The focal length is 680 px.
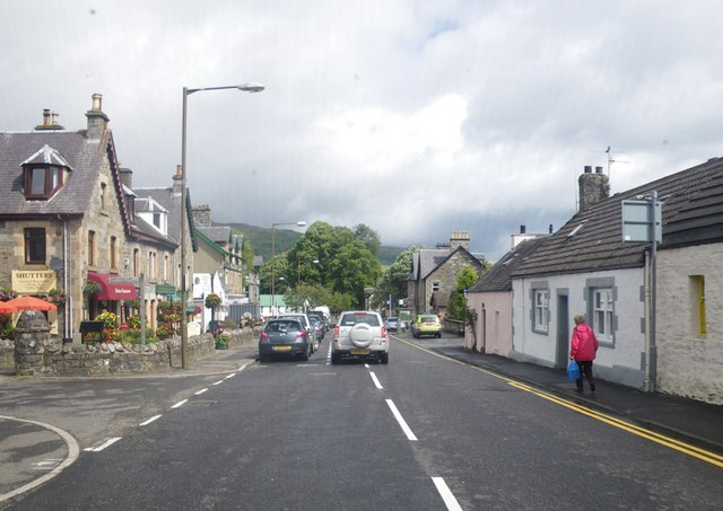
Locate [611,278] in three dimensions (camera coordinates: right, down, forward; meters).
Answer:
(6.29, 0.57, 17.12)

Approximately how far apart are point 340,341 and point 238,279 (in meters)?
47.8

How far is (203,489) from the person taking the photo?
6.80m

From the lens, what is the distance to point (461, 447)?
883 cm

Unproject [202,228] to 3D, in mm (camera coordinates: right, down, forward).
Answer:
(-14861, -2539, 63781)

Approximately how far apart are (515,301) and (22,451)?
66.3 ft

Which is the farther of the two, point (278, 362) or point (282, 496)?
point (278, 362)

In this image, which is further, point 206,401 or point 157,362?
point 157,362

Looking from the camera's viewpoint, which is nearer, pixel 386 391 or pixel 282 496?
pixel 282 496

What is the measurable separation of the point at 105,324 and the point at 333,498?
19894 mm

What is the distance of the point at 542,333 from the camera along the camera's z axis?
22969 mm

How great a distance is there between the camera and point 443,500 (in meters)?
6.31

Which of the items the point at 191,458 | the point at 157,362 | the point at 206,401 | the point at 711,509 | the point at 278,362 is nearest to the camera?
the point at 711,509

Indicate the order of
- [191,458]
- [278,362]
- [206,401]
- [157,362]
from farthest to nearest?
[278,362], [157,362], [206,401], [191,458]

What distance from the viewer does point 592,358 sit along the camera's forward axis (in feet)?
47.9

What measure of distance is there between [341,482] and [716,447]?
518cm

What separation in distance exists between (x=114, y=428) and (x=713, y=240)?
36.5 ft

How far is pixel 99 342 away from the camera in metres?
22.2

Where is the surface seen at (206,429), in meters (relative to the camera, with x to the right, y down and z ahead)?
(-2.37, 2.66, 10.40)

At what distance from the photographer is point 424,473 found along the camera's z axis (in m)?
7.39

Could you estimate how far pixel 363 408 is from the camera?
40.7 ft

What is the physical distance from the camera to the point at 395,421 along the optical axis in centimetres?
1095

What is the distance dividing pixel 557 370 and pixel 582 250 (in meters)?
3.74
